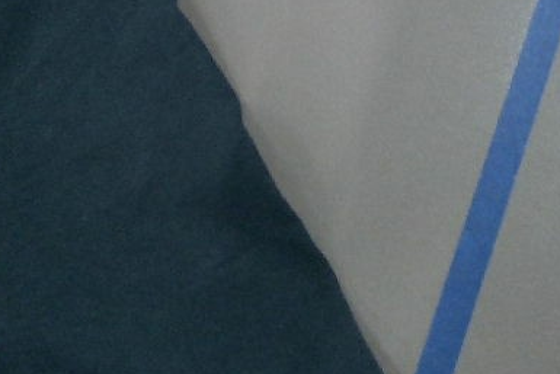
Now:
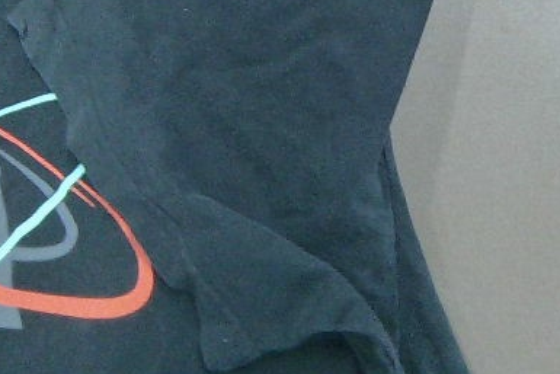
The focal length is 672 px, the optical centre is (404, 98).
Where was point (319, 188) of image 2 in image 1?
out of view
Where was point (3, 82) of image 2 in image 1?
out of view
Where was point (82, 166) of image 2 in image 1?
out of view
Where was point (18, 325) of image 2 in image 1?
out of view
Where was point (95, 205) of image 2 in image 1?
out of view
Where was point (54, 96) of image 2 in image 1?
out of view
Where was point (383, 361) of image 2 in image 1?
out of view
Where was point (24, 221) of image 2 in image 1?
out of view
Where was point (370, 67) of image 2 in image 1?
out of view
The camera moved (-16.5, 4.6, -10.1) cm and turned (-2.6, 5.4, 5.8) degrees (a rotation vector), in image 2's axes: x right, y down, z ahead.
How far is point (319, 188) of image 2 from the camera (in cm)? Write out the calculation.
Same point in image 1: out of view, so can't triangulate
Estimated depth ≈ 28.9 cm
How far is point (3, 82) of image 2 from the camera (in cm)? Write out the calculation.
Same point in image 1: out of view, so can't triangulate
Estimated depth ≈ 30.2 cm
